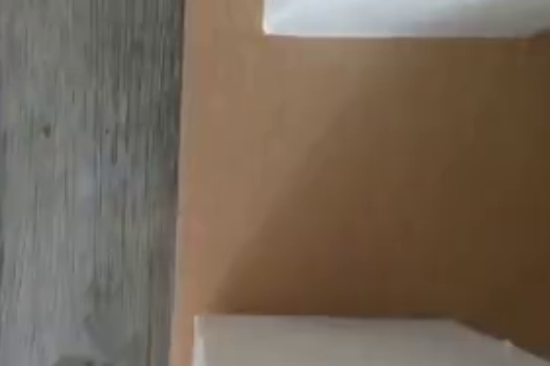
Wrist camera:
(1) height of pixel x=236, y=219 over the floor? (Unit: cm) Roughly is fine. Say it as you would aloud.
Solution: Seven centimetres.
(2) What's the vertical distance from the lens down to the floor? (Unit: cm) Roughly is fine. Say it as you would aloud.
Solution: Thirty-seven centimetres.
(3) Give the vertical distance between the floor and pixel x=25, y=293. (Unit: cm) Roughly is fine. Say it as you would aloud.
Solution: Zero centimetres.
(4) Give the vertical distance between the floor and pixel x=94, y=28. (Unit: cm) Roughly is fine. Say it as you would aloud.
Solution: Zero centimetres.
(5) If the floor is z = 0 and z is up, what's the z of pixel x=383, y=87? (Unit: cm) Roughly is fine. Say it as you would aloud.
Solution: Seven centimetres.
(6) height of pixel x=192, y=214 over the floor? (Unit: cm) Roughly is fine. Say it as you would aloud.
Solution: Seven centimetres.
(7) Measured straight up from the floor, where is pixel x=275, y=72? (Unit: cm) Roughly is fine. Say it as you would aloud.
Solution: Seven centimetres.
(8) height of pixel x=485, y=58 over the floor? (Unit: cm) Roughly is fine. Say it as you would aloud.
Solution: Seven centimetres.
